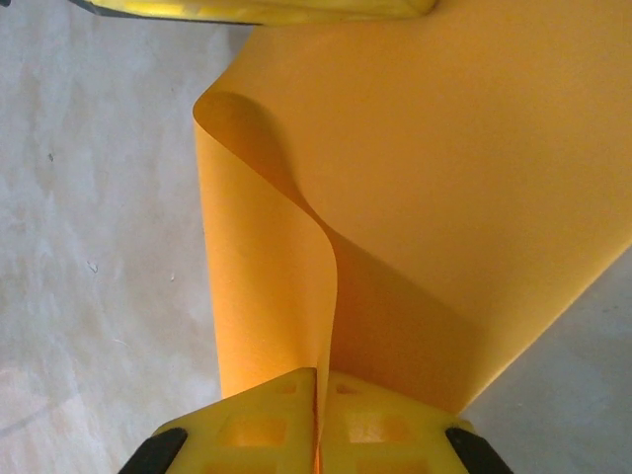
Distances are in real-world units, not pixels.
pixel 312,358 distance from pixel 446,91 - 6.6 cm
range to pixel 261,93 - 9.9 cm
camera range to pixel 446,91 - 7.6 cm
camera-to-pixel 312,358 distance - 9.4 cm
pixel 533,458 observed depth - 7.1 cm
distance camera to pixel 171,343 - 12.7 cm
